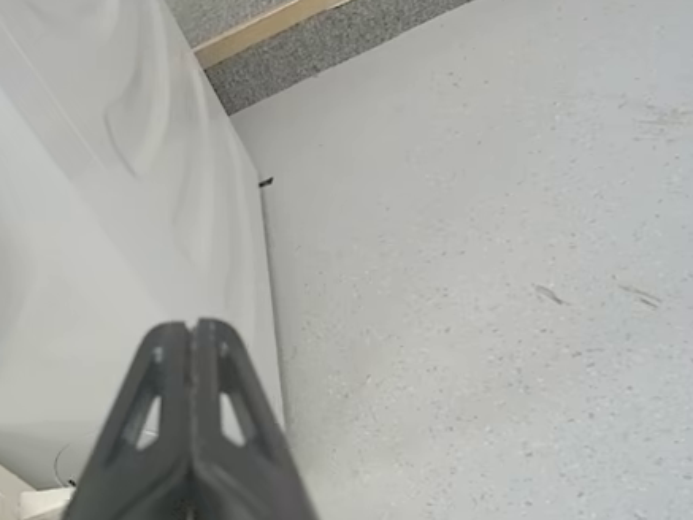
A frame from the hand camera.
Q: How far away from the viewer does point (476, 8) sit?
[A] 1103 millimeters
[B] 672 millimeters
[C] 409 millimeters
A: A
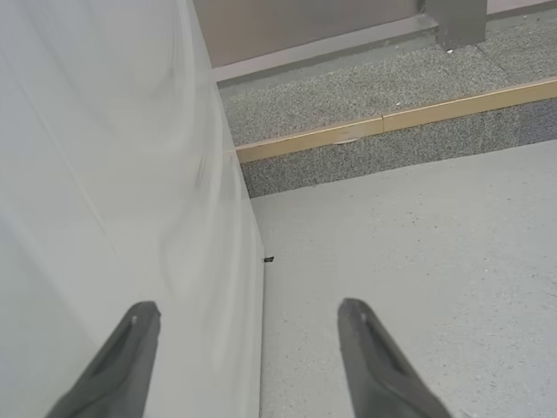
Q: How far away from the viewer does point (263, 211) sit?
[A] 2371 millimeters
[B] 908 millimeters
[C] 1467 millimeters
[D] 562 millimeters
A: B
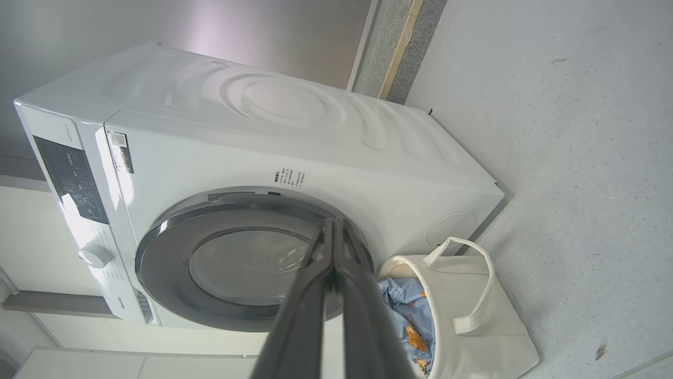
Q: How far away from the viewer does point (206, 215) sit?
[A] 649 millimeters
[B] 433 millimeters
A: B
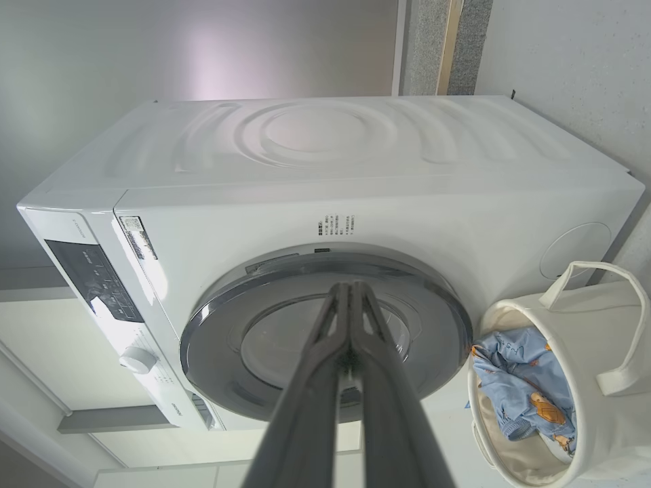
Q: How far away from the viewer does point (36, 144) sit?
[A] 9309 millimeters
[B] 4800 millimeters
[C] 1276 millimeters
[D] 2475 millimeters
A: C
